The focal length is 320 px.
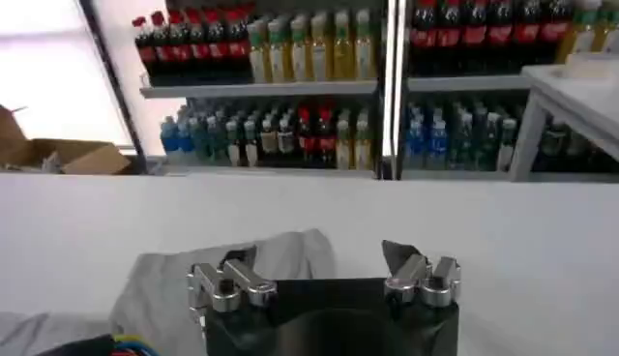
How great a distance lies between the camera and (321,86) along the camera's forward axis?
1.07m

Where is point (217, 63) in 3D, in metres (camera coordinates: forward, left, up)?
(1.136, 0.342, 0.430)

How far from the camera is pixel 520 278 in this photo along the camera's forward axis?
0.838 feet

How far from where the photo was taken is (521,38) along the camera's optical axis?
0.93m

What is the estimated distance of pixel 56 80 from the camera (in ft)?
6.66

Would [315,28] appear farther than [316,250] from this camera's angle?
Yes

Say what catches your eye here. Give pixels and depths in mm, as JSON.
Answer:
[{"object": "sleeve", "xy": [280, 253], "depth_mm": 296}]

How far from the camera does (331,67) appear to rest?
107.0 centimetres

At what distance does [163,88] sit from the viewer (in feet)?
3.86

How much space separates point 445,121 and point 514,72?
250 millimetres

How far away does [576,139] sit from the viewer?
1020 mm

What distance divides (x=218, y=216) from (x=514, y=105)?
3.845ft

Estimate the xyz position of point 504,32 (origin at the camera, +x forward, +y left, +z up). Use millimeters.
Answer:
(929, -561, 444)

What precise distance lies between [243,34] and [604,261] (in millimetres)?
1101

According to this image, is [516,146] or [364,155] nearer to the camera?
[516,146]

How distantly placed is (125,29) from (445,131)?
1.79 meters

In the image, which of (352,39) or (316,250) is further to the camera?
(352,39)

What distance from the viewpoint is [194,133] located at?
1248mm
